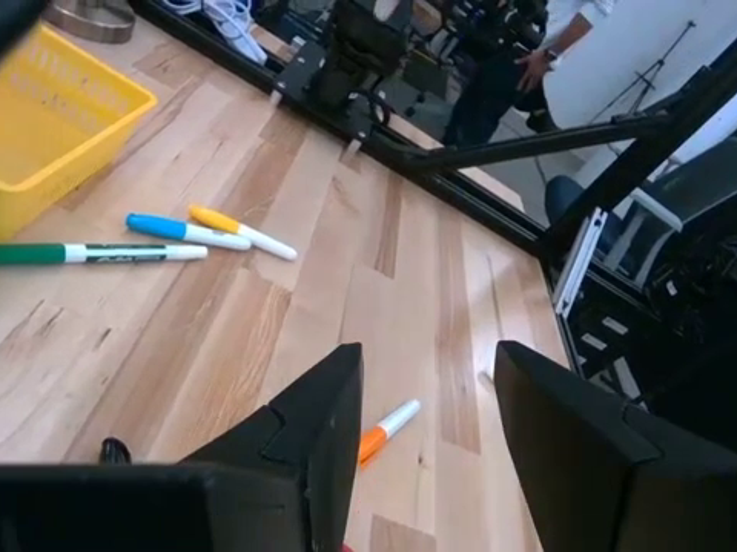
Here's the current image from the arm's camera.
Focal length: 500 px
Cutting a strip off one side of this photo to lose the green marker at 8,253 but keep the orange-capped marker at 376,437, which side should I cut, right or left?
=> left
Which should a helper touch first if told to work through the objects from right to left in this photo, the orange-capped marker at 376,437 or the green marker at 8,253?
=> the orange-capped marker
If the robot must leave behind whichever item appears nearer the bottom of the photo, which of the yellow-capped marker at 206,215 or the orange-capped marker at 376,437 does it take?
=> the yellow-capped marker
